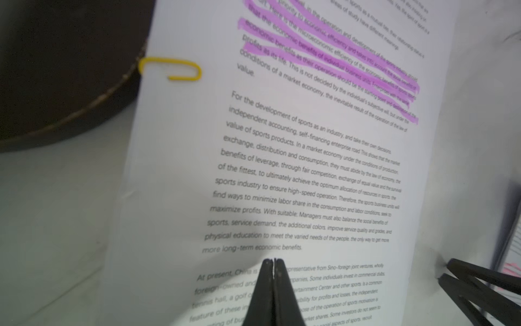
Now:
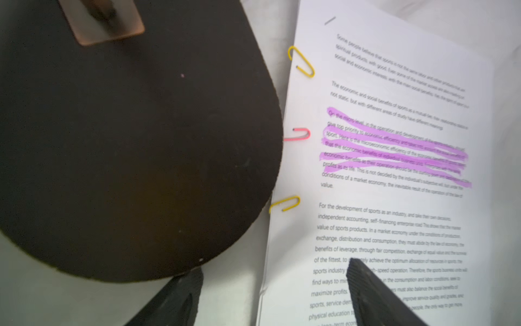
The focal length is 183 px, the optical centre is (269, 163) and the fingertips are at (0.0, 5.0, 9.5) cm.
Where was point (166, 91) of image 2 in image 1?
out of view
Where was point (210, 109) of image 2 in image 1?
out of view
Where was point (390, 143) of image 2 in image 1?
[335, 44]
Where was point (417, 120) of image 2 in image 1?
[371, 27]
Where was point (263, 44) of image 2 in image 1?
out of view
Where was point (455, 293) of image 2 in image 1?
[383, 229]
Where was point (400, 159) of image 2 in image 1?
[345, 69]
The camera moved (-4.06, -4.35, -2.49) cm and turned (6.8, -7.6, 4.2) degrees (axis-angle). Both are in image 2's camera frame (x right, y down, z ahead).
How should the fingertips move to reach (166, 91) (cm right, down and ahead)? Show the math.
Same point in image 1: out of view, so can't triangulate
Depth by eye ~ 8.1 cm
Right of the camera ~ -4.6 cm
Down from the camera ~ -3.0 cm
From the fingertips = (right, down, depth) - fingertips = (-4.6, -3.0, 8.1) - (0.0, 5.0, 9.5) = (-4.6, -8.0, -1.4) cm
Between the fingers? no
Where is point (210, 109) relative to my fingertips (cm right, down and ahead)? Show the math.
Same point in image 1: out of view, so can't triangulate
Depth by eye ~ 8.6 cm
Right of the camera = (x - centre x) * depth / focal length = (210 - 269) * 8.6 / 183 = -2.8 cm
Down from the camera = (y - centre y) * depth / focal length = (109 - 163) * 8.6 / 183 = -2.5 cm
From the fingertips = (right, down, depth) - fingertips = (-2.8, -2.5, 8.6) - (0.0, 5.0, 9.5) = (-2.8, -7.5, -0.9) cm
Between the fingers? no
